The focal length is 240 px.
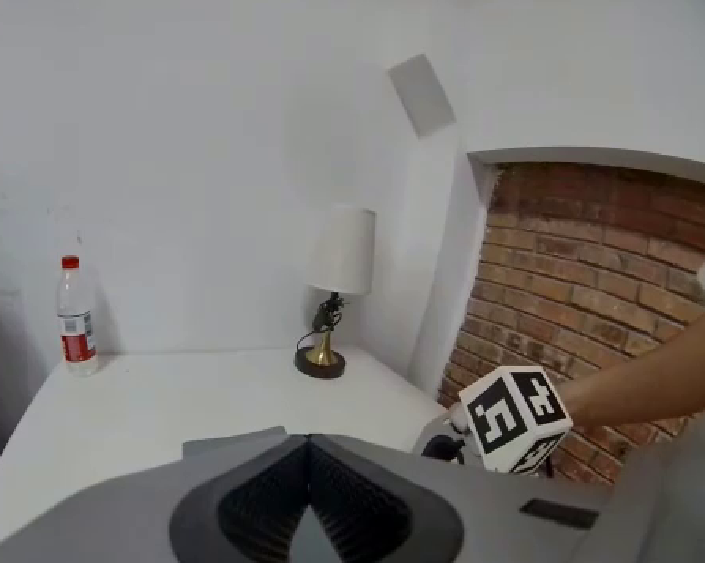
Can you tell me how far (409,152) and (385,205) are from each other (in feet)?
0.71

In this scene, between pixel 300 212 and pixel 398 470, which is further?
pixel 300 212

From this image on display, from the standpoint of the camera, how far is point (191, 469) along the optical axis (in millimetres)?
51

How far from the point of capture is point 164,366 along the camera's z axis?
1.282ft

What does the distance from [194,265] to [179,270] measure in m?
0.04

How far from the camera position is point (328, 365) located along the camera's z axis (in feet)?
1.81

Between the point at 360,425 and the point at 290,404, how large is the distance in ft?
0.45

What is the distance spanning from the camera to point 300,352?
22.77 inches

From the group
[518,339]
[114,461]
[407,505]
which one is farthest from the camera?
[518,339]

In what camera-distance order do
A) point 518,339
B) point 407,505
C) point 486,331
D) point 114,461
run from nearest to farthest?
1. point 407,505
2. point 114,461
3. point 518,339
4. point 486,331

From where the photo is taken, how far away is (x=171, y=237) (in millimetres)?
421

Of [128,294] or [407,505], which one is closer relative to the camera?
[407,505]

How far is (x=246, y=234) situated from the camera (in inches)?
20.50

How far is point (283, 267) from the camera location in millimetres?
590

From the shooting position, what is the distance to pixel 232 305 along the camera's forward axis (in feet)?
1.73

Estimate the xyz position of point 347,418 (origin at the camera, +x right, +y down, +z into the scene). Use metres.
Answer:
(-0.002, 0.253, 0.398)

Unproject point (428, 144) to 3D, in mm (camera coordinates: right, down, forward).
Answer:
(259, -454, 750)

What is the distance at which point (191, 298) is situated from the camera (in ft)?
1.53

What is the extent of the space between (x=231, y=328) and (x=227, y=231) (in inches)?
9.53

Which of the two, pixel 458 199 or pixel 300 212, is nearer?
pixel 300 212

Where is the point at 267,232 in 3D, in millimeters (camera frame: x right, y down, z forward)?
(-202, -122, 549)

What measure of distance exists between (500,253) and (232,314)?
0.83m

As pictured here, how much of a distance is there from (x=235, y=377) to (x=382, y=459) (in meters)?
0.46
